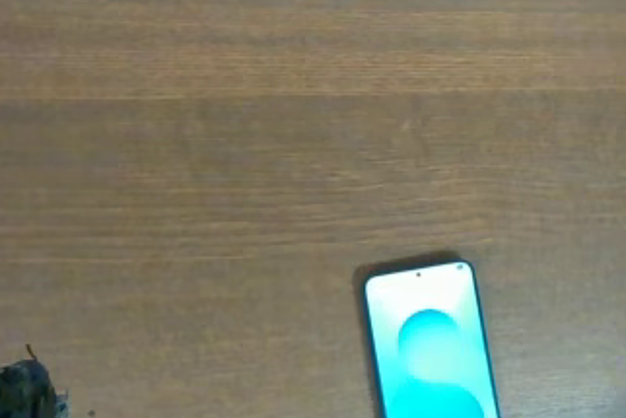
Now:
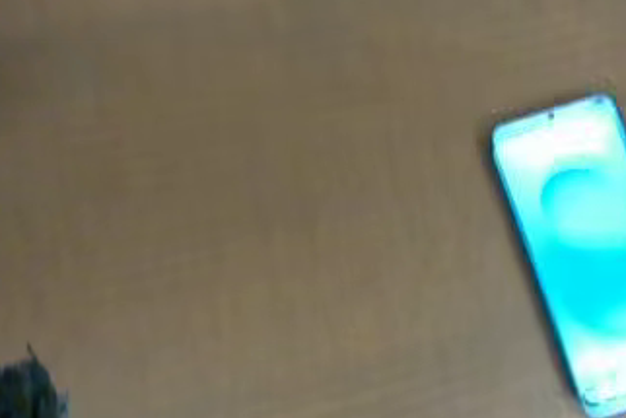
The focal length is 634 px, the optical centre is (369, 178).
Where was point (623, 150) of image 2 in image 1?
[472, 309]
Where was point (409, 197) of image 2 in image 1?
[286, 322]
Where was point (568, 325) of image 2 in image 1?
out of view
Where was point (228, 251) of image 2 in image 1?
[115, 353]
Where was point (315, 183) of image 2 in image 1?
[205, 299]
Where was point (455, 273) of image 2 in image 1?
[316, 395]
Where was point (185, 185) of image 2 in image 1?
[83, 285]
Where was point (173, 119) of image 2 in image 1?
[80, 220]
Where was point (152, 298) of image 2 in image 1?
hidden
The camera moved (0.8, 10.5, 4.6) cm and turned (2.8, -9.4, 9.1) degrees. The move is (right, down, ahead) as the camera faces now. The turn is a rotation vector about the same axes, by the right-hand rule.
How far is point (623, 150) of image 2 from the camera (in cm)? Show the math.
Same point in image 1: (472, 309)
Lens distortion: small
Corrected for the turn = (472, 309) rotated by (-2.8, 9.4, -9.1) degrees = (608, 321)
Shift in y = 321 − 150 = 171 px
Pixels from centre = 321 − 178 = 143 px
Depth = (focal length × move down − pixels from centre × move ahead) ÷ shift = (634 × 10.5 − 143 × 4.6) ÷ 171 = (6657 − 657.8) ÷ 171 = 5999.2 ÷ 171 = 35.1 cm
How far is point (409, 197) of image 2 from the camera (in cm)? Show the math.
Same point in image 1: (286, 322)
Lens distortion: small
Corrected for the turn = (286, 322) rotated by (-2.8, 9.4, -9.1) degrees = (416, 357)
Shift in y = 357 − 197 = 160 px
Pixels from centre = 357 − 178 = 179 px
Depth = (focal length × move down − pixels from centre × move ahead) ÷ shift = (634 × 10.5 − 179 × 4.6) ÷ 160 = (6657 − 823.4) ÷ 160 = 5833.6 ÷ 160 = 36.5 cm
